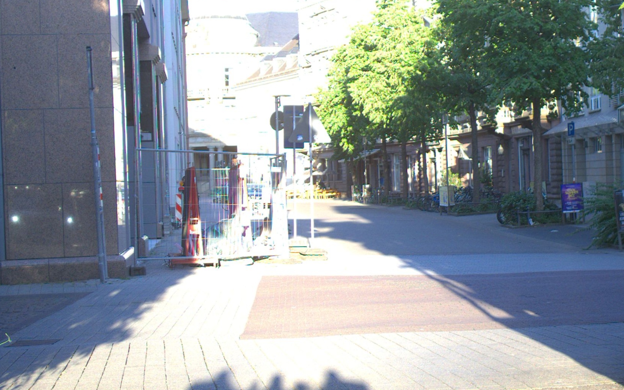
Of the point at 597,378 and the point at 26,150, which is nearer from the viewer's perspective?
the point at 597,378

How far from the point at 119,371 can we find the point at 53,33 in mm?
11052

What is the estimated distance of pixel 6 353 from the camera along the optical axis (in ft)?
41.0

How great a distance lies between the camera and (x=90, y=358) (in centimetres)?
1158

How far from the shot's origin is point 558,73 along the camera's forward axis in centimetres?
3992

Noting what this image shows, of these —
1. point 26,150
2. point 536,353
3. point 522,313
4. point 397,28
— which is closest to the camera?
point 536,353

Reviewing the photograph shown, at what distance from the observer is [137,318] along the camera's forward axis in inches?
603

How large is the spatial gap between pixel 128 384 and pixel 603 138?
160ft

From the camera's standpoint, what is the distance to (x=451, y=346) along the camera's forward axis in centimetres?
1113

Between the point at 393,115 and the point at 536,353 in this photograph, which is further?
the point at 393,115

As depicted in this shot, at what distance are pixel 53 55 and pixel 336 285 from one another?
595cm

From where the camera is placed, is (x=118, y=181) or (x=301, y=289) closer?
(x=301, y=289)

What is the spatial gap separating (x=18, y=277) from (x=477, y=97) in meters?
36.5

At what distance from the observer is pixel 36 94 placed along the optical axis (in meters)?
20.4

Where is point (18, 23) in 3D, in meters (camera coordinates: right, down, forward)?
(-4.56, -2.64, 20.33)

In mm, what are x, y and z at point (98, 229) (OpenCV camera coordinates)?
(-3361, 540, 20608)

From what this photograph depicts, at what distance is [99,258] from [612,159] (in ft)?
122

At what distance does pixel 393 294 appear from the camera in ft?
56.0

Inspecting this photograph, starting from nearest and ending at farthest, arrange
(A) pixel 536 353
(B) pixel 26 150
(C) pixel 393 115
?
1. (A) pixel 536 353
2. (B) pixel 26 150
3. (C) pixel 393 115

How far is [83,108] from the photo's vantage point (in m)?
20.6

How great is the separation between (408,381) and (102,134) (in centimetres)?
1246

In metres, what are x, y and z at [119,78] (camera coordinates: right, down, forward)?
(-3.04, -1.82, 20.67)

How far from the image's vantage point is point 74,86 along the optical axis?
20527 mm
